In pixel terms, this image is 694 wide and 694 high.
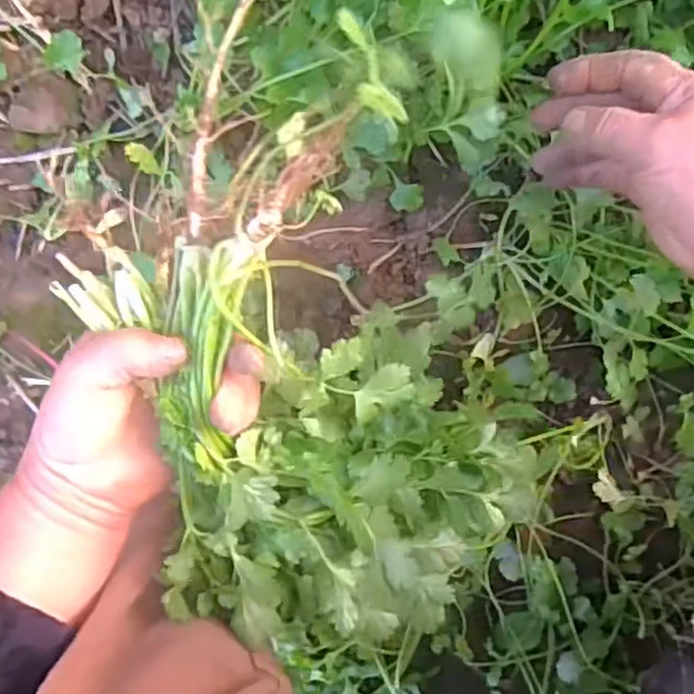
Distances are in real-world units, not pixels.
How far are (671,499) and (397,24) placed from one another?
1.402 feet

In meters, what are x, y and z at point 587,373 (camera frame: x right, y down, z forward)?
(0.194, 0.022, 0.565)

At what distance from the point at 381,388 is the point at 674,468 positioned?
1.088 feet

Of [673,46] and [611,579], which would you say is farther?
[611,579]

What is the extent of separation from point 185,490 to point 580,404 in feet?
1.142

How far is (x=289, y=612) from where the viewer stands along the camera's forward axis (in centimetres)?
36.1

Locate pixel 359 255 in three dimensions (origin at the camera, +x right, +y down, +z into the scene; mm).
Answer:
(10, -73, 570)

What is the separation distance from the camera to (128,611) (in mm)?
348

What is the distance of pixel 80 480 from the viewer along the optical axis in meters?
0.328

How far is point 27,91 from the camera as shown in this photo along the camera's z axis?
1.697ft

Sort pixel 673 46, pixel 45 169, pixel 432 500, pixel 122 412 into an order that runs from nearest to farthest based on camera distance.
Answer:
pixel 122 412 < pixel 432 500 < pixel 673 46 < pixel 45 169

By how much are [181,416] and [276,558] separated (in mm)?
86

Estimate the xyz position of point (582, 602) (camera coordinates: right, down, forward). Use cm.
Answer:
(19.2, 20.7, 57.8)

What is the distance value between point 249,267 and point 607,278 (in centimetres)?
32.6

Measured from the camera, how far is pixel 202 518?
0.349 meters

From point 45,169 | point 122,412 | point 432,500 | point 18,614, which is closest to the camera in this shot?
point 18,614

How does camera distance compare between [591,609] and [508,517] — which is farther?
[591,609]

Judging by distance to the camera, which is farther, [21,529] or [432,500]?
[432,500]

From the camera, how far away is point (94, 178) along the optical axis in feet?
1.742

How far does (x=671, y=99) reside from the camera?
1.024ft

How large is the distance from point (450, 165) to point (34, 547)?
385 mm

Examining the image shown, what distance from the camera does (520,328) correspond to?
56.7 cm

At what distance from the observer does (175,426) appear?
12.73 inches
